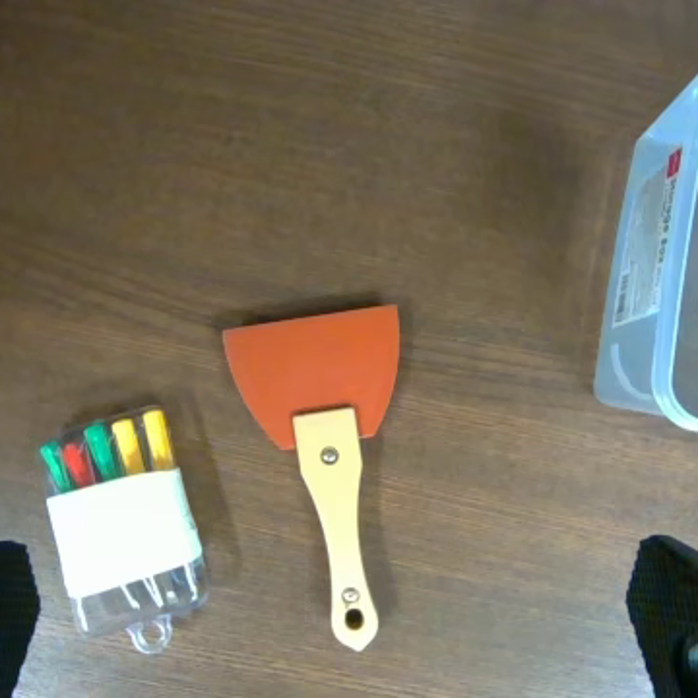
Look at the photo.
If the fingertips moved straight toward the orange scraper @ (317,361) and could travel 10cm, would they fall short of it? (yes/no) Answer: yes
For the wooden handle @ (328,443) to reach the location of the orange scraper @ (317,361), what distances along the camera's left/right, up/down and forward/back are needed? (in cm) Answer: 0.7cm left, 4.4cm up, 0.7cm forward
